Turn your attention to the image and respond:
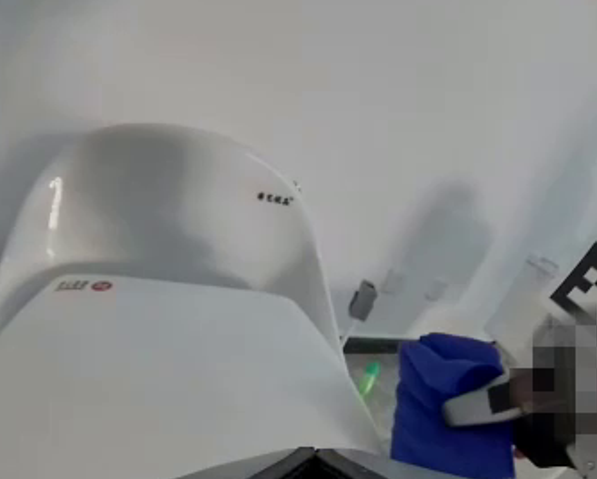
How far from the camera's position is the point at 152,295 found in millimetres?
275

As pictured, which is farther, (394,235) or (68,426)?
(394,235)

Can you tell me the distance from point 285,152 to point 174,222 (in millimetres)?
398

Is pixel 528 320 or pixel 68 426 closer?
pixel 68 426

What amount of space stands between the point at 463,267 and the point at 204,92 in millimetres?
1097

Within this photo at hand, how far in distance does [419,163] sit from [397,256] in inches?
12.30

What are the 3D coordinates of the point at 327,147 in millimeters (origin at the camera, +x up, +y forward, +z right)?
(237, 704, 73)

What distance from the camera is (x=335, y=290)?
0.89 m

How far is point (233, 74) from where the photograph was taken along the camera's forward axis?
578 mm

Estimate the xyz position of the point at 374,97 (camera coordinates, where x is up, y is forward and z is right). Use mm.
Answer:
(374, 685, 188)

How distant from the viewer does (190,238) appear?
362 millimetres

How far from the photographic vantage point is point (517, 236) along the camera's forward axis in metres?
1.09

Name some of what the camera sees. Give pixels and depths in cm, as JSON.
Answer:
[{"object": "lid", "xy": [124, 383], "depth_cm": 17.8}, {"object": "cloth", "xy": [444, 392], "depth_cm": 16.8}]

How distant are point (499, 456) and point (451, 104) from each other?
0.90 metres

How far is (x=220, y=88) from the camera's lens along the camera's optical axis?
58.2cm

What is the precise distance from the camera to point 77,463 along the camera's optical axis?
110 millimetres

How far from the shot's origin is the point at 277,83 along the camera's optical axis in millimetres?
613

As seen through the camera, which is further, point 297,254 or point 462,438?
point 297,254
